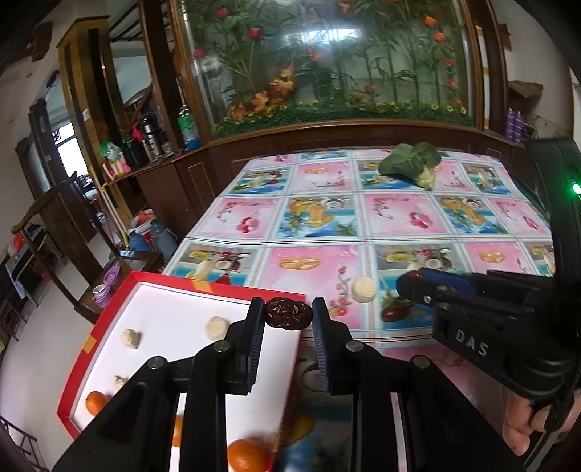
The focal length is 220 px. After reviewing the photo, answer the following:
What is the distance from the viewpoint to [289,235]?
1.137ft

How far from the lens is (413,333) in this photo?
0.189 m

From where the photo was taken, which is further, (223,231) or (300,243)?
(223,231)

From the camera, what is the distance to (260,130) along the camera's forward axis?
1.207m

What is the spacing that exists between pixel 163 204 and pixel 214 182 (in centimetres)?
43.8

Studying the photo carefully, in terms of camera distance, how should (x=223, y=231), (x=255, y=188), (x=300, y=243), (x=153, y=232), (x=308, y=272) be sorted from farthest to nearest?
(x=153, y=232)
(x=255, y=188)
(x=223, y=231)
(x=300, y=243)
(x=308, y=272)

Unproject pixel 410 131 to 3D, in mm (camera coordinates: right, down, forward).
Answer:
(705, -658, 1027)

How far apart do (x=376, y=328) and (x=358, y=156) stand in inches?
17.80

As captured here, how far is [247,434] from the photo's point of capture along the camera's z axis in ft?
0.452

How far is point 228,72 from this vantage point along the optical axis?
1032 mm

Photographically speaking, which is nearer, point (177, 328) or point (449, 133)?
point (177, 328)

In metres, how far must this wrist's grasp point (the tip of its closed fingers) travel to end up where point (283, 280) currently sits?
0.149

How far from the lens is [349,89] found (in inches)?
40.60

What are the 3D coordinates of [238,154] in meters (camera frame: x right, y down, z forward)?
(-0.313, -0.575, 1.311)

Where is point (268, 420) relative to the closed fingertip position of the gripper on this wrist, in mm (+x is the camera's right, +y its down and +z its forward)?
(-17, 114, 17)

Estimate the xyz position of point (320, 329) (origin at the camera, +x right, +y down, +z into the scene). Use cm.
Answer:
(1.4, 3.7, 9.3)

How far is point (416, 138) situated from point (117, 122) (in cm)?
237.2

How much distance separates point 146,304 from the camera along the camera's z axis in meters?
0.261

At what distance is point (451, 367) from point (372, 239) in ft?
0.670

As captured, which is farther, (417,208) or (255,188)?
(255,188)

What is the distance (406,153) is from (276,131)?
95.5 cm

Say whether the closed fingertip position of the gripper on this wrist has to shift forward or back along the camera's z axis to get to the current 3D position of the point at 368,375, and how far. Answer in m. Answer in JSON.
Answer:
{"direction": "back", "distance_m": 0.068}

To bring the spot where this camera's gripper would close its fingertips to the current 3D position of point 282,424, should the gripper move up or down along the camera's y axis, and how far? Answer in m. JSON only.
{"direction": "down", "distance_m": 0.108}

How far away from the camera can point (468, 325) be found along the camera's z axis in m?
0.070

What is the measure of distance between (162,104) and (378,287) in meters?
1.631

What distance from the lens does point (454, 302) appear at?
3.77 inches

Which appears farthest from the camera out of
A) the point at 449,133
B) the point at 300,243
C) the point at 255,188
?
the point at 449,133
